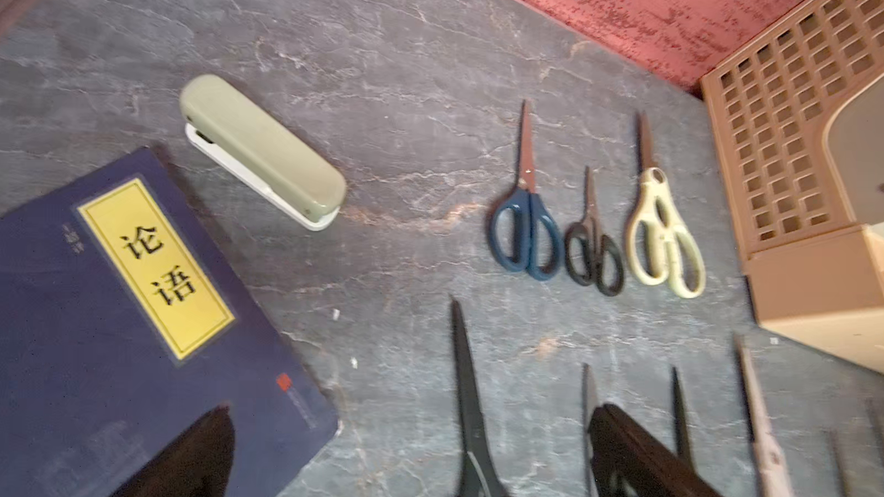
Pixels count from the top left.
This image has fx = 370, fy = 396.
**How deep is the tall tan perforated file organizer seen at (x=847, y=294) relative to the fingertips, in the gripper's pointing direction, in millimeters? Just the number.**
181

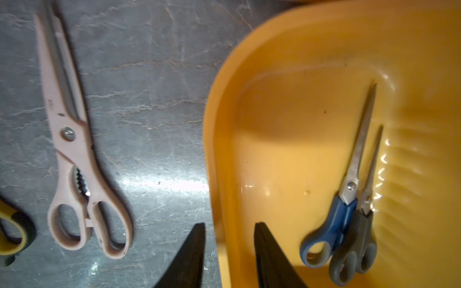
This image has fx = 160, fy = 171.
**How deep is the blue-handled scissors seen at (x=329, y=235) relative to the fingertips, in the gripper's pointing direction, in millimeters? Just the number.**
40

